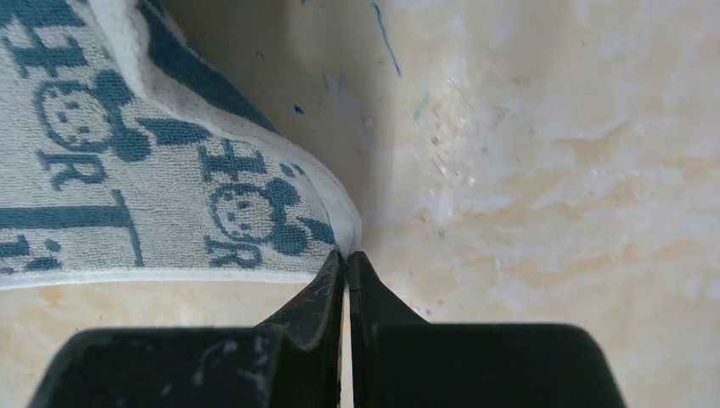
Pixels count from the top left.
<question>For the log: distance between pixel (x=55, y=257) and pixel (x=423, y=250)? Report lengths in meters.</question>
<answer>approximately 0.158 m</answer>
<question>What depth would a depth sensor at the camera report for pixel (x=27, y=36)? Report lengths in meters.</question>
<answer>approximately 0.121 m</answer>
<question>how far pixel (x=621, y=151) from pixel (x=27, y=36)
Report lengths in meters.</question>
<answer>approximately 0.214 m</answer>
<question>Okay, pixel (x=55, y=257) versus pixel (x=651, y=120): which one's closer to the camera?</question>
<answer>pixel (x=651, y=120)</answer>
